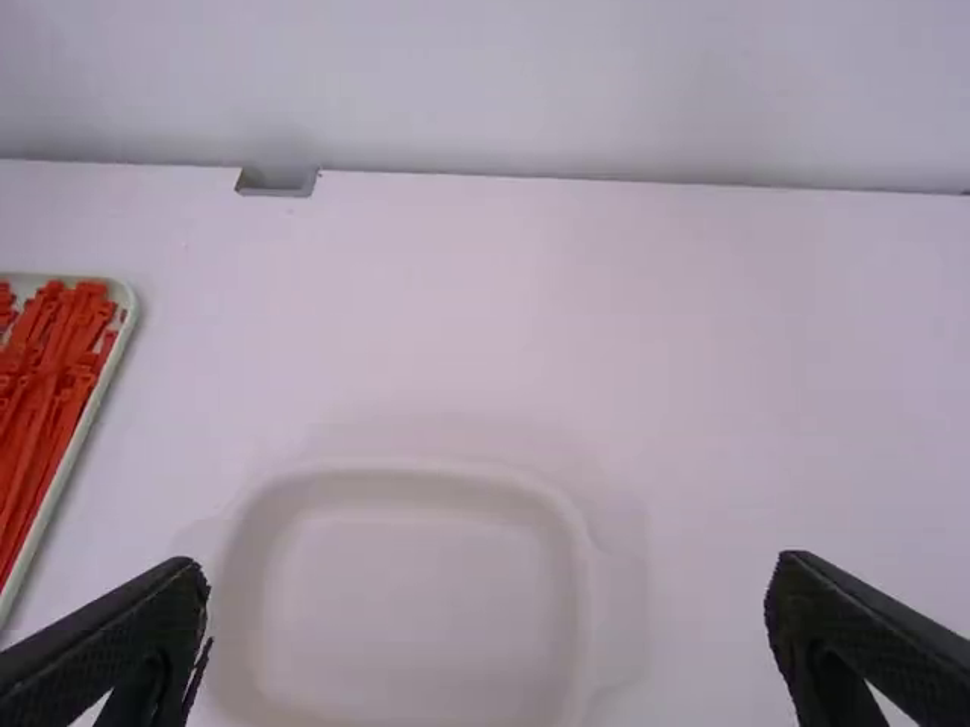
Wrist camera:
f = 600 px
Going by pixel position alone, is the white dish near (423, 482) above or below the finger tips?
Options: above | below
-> above
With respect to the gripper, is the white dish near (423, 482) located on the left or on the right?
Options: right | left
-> left
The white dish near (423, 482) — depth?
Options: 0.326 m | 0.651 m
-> 0.326 m
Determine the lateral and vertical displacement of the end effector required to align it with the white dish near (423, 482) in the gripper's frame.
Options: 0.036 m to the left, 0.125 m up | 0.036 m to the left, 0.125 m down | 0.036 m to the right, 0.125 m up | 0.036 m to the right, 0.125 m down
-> 0.036 m to the left, 0.125 m down
